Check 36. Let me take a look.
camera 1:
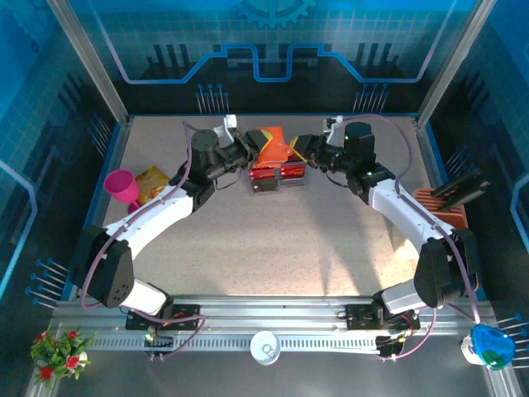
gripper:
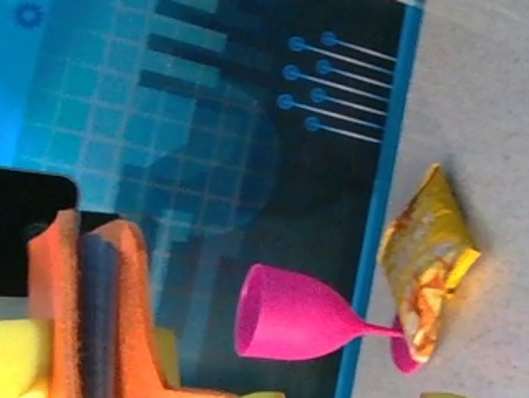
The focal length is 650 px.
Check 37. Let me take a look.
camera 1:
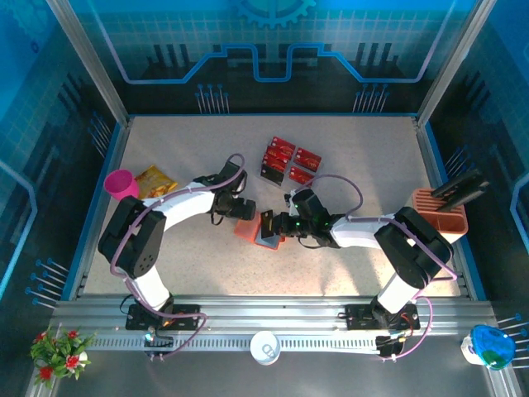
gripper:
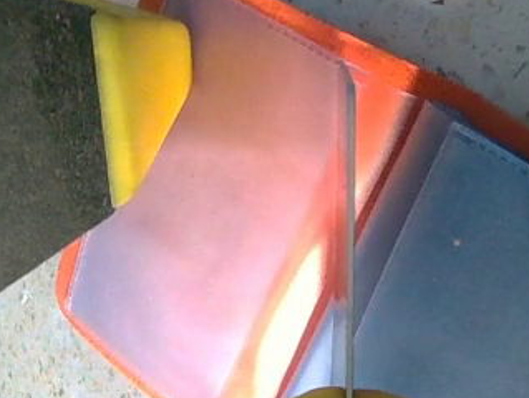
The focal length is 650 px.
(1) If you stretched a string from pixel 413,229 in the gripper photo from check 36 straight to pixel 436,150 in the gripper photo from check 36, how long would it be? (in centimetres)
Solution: 10.0
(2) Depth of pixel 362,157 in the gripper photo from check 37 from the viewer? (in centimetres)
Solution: 12.6
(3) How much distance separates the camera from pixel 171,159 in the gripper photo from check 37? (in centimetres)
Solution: 15.4
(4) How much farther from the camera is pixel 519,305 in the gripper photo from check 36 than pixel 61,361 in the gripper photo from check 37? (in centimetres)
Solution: 22.1
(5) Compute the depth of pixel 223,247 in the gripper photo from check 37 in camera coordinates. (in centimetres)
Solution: 14.9
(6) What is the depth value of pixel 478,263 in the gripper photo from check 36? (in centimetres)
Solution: 54.7
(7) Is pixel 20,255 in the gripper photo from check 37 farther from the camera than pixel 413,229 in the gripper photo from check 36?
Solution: Nope.
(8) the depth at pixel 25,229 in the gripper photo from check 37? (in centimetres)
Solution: 11.0
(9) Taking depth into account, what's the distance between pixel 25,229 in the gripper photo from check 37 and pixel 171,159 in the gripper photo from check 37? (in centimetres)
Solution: 4.9
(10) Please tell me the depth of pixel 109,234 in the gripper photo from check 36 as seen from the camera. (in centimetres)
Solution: 12.1
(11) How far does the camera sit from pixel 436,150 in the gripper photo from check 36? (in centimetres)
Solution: 65.9
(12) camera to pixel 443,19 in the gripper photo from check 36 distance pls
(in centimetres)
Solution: 70.9
